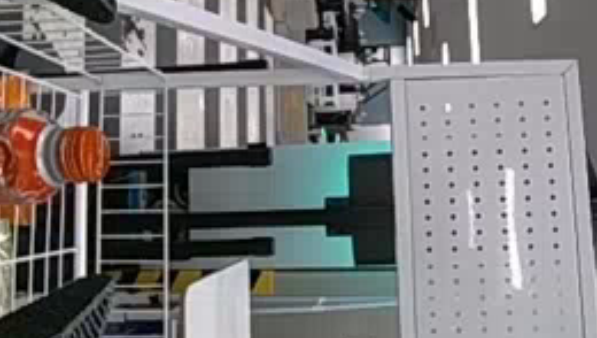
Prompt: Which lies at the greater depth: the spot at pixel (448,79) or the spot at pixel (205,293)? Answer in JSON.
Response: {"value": "spot at pixel (205,293)"}

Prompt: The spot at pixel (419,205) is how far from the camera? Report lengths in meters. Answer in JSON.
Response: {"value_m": 0.51}

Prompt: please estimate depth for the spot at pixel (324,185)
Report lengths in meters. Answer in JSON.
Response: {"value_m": 2.23}

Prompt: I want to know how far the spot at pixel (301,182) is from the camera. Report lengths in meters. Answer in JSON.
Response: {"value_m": 2.25}

